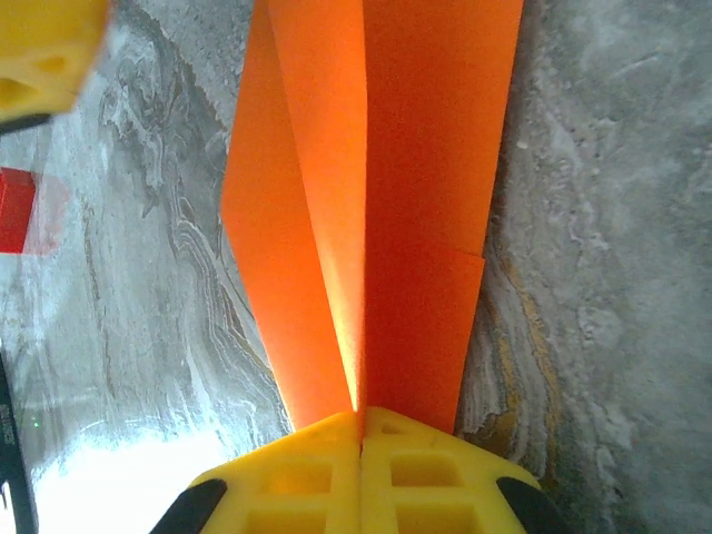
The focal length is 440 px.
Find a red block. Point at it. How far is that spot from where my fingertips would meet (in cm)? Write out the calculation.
Where the fingertips would meet: at (362, 432), depth ≈ 9.3 cm
Red block: at (16, 209), depth ≈ 34.5 cm
Forward = object depth - fingertip depth = 34.5 - 9.3 = 25.2 cm
Right of the fingertips ≈ -27.5 cm
Down from the fingertips ≈ -8.2 cm
Distance = √(forward² + right² + down²) = √(25.2² + (-27.5)² + (-8.2)²) = 38.2 cm
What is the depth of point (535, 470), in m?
0.075
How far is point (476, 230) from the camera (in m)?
0.081
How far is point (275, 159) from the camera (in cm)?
12.0
